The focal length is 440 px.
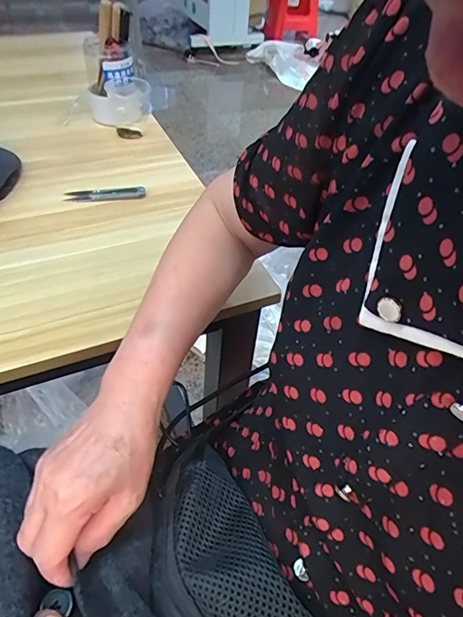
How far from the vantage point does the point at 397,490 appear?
0.680ft

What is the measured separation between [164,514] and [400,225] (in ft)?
0.84

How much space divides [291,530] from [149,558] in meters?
0.10

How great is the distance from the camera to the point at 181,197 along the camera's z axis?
58.7cm

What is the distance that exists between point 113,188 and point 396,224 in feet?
1.53

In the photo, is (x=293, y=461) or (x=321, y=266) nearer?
(x=321, y=266)

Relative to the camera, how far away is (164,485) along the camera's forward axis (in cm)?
33.7

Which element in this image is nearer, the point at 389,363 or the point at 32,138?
the point at 389,363

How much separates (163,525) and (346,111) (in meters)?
0.29

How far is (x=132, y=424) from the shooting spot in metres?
0.29

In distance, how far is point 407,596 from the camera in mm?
208

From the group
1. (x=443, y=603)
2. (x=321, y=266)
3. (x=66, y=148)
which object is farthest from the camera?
(x=66, y=148)

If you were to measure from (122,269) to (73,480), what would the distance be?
0.26 meters

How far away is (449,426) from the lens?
0.630ft

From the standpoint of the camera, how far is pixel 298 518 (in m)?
0.30

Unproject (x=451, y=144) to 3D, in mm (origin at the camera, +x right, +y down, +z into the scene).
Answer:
(89, -66, 176)

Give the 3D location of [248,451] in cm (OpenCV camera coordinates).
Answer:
(1.4, 11.7, 35.9)

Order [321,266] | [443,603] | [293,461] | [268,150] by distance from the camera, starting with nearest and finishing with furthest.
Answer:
[443,603] < [321,266] < [293,461] < [268,150]

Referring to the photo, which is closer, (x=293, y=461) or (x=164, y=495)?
(x=293, y=461)

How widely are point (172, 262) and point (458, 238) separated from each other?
0.23 m

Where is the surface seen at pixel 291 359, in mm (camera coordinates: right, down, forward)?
(36, 31, 261)

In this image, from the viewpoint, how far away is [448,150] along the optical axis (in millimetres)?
177

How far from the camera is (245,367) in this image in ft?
1.86
